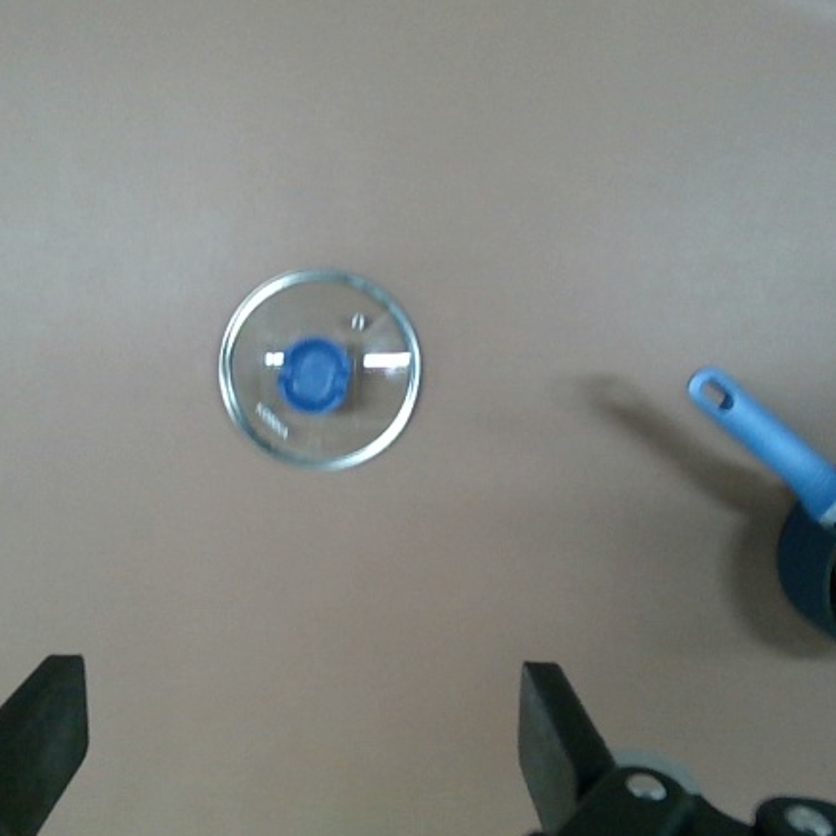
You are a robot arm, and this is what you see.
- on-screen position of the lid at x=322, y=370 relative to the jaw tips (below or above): above
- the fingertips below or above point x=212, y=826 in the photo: above
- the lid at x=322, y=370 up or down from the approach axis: up
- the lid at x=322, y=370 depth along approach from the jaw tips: 43.1 cm
